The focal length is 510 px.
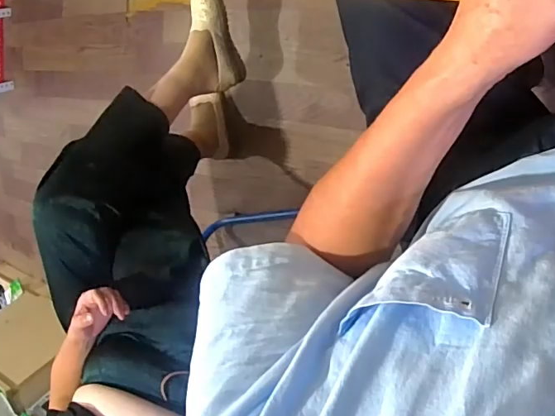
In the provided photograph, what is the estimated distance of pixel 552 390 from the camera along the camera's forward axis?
18.8cm

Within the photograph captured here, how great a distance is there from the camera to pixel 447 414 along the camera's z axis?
20.3 cm

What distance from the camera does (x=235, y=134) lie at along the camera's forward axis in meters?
1.338

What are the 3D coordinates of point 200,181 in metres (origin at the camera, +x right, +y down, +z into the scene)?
(-0.225, -0.071, 1.453)

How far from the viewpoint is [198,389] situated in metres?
0.293

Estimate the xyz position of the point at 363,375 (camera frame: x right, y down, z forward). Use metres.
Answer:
(0.039, 0.083, 0.242)

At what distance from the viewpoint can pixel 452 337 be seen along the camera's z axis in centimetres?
24.3

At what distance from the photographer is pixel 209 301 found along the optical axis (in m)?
0.369

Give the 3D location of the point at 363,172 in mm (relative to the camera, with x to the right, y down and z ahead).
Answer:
(58, -24, 343)

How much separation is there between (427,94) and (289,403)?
0.191 metres

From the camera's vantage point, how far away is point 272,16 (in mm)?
1197

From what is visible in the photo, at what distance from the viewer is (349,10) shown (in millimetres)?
519

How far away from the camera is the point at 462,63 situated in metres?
0.263
